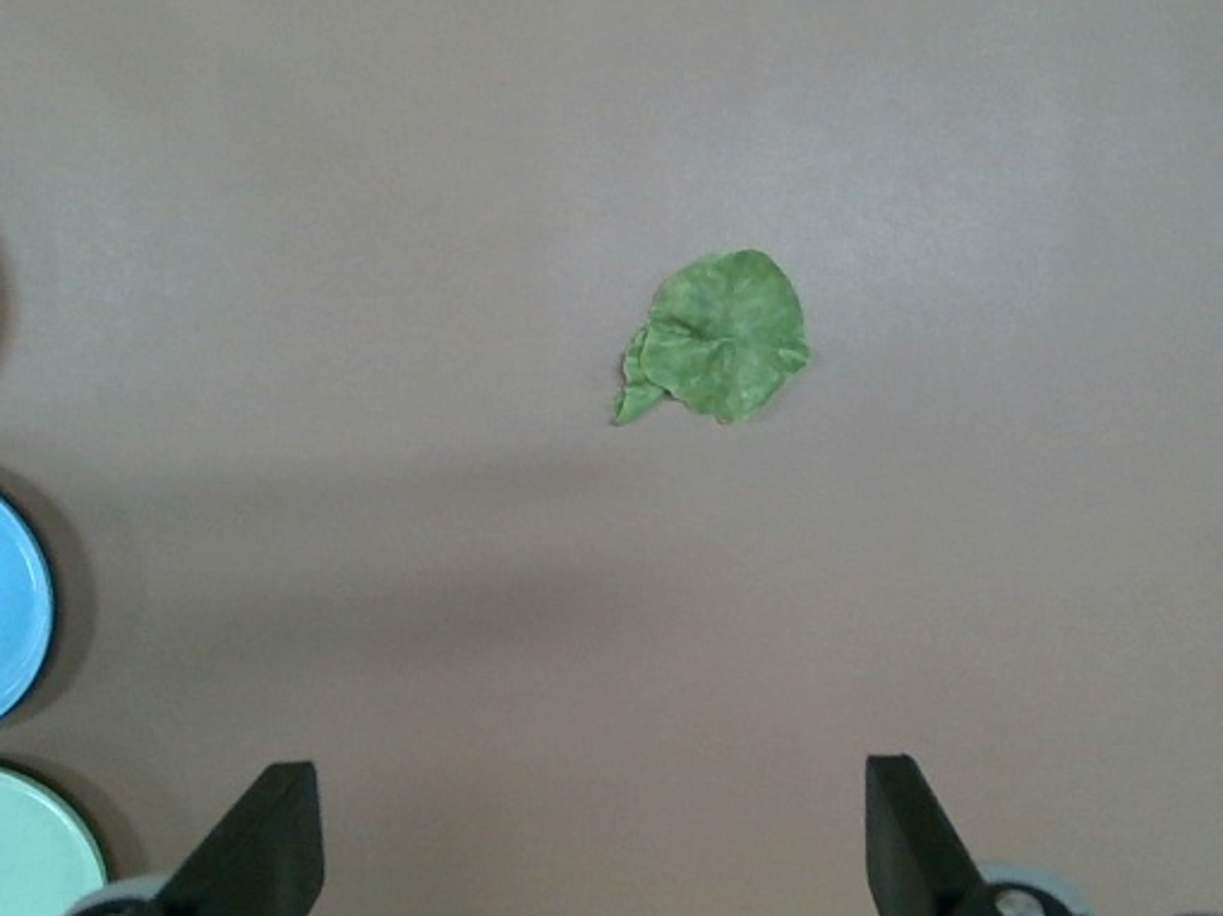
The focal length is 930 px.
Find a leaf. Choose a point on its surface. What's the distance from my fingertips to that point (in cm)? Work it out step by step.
Where the fingertips would meet: at (596, 771), depth ~ 16.4 cm
Leaf: at (725, 334), depth ~ 60.6 cm
Forward = object depth - fingertip depth = 60.6 - 16.4 = 44.2 cm
Right of the fingertips ~ 5.5 cm
Down from the fingertips ~ -12.4 cm
Distance = sqrt(forward**2 + right**2 + down**2) = sqrt(44.2**2 + 5.5**2 + (-12.4)**2) = 46.2 cm
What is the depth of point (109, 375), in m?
0.621
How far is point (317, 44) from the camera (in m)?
0.593
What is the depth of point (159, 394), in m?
0.622
